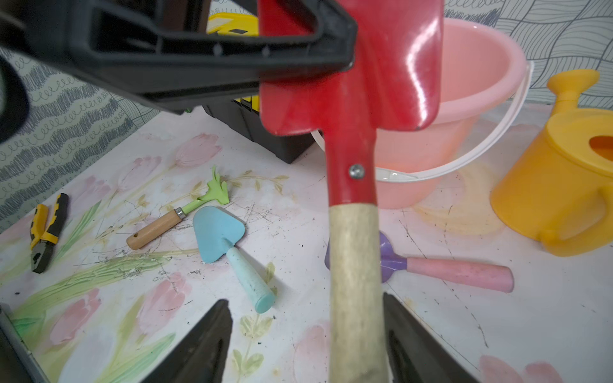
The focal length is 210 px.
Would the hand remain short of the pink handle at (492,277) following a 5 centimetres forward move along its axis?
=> yes
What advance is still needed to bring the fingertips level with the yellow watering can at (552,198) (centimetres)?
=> Around 14.3 centimetres to go.
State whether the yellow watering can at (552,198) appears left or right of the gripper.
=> Right, judging by the image.
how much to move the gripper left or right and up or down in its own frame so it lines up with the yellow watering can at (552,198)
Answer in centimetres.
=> In the gripper frame, pointing the fingers straight at the yellow watering can at (552,198) calls for a shift of 27.0 centimetres to the right and 2.7 centimetres down.
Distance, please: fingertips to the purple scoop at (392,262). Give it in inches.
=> The fingertips are 8.4 inches from the purple scoop at (392,262).
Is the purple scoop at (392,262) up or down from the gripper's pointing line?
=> For pointing at the purple scoop at (392,262), the required vertical shift in the gripper frame is down.
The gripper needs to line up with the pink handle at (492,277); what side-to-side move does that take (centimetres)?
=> Approximately 20.1 centimetres to the right.
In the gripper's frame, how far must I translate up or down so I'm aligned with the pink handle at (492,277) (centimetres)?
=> The up/down move of the end effector in its own frame that lines it up with the pink handle at (492,277) is 9.5 centimetres down.
